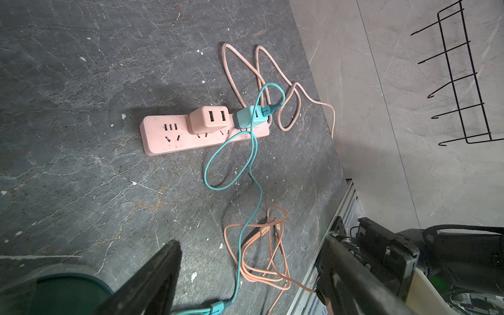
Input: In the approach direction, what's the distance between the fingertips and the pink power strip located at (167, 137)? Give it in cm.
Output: 14.2 cm
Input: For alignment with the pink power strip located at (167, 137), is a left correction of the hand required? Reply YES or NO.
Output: YES
